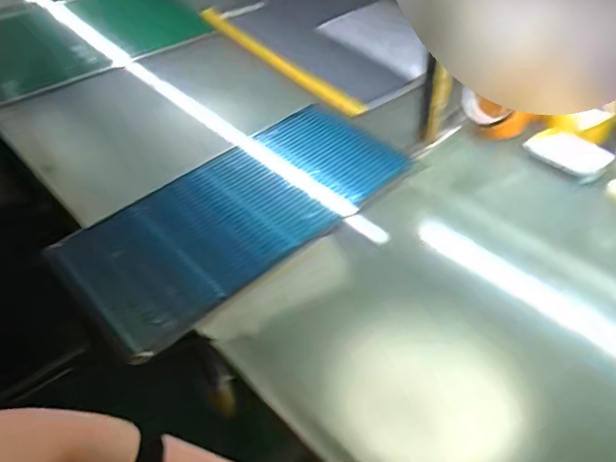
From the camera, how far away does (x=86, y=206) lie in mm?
974

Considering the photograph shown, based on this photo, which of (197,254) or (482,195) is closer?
(197,254)

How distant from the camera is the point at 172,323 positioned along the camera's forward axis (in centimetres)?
67.9

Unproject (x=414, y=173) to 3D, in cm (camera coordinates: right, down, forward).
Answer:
(17.2, -9.2, 85.3)

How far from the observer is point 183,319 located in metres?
0.679

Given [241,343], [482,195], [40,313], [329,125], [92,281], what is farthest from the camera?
[40,313]

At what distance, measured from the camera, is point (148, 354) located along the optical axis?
0.633 m

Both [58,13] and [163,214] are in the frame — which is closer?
[163,214]

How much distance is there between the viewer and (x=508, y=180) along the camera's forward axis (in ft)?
2.787

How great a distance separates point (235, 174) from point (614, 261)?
629 millimetres

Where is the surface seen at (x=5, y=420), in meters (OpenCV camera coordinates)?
(-0.192, 0.120, 0.335)

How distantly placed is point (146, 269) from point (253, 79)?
81.6cm

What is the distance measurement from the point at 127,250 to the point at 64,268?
91 millimetres

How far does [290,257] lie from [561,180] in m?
0.441

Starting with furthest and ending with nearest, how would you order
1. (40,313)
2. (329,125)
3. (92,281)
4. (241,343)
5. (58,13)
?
1. (58,13)
2. (40,313)
3. (329,125)
4. (92,281)
5. (241,343)

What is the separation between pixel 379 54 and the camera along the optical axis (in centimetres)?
151.4

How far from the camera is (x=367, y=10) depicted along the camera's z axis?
4.451ft

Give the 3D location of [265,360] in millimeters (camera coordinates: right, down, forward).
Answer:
(-54, 165, 675)

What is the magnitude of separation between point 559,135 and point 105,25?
2.298 metres

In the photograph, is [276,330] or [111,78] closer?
[276,330]

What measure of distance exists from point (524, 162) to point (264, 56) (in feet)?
2.520

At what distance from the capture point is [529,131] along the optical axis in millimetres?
864

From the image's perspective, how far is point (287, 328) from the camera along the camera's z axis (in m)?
0.688
